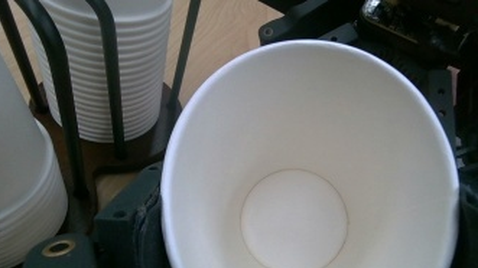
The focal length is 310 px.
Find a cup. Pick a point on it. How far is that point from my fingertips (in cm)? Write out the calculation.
Where the fingertips would meet: at (292, 190), depth ≈ 11.2 cm
Cup: at (293, 216), depth ≈ 13.0 cm
Forward = object depth − fingertip depth = 13.0 − 11.2 = 1.8 cm
Right of the fingertips ≈ 0.2 cm
Down from the fingertips ≈ 1.2 cm
Straight-line distance = √(forward² + right² + down²) = √(1.8² + 0.2² + 1.2²) = 2.2 cm
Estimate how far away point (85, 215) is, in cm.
19.0
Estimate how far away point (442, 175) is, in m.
0.082
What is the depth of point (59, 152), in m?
0.207
